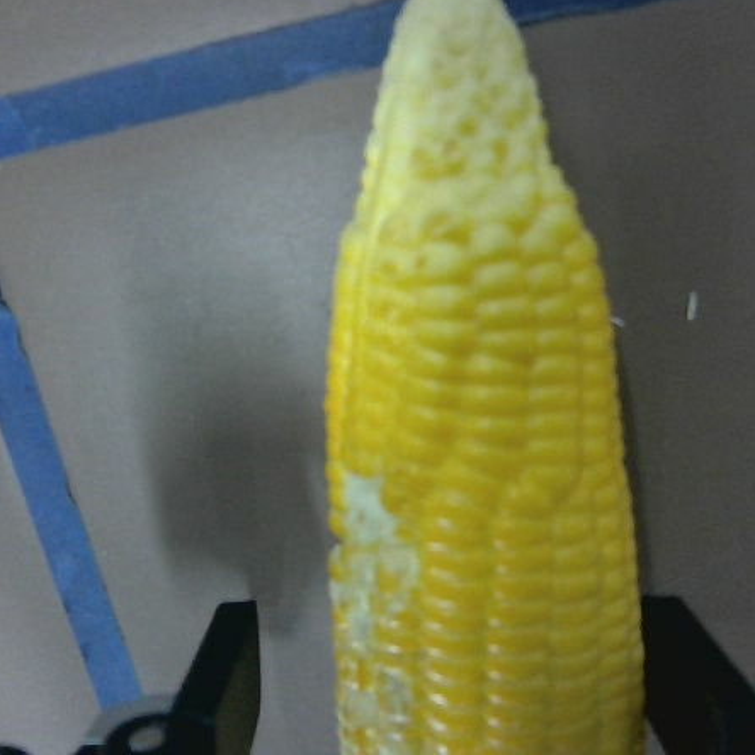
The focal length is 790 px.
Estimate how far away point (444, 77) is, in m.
0.108
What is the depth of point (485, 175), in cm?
10.5
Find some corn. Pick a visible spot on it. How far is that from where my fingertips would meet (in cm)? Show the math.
Where the fingertips would meet: at (445, 632), depth ~ 16.0 cm
Corn: at (487, 601), depth ~ 10.7 cm
Forward = object depth - fingertip depth = 10.7 - 16.0 = -5.3 cm
Right of the fingertips ~ 0.2 cm
Down from the fingertips ~ -2.4 cm
Straight-line distance = sqrt(forward**2 + right**2 + down**2) = sqrt((-5.3)**2 + 0.2**2 + (-2.4)**2) = 5.8 cm
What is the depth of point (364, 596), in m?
0.112
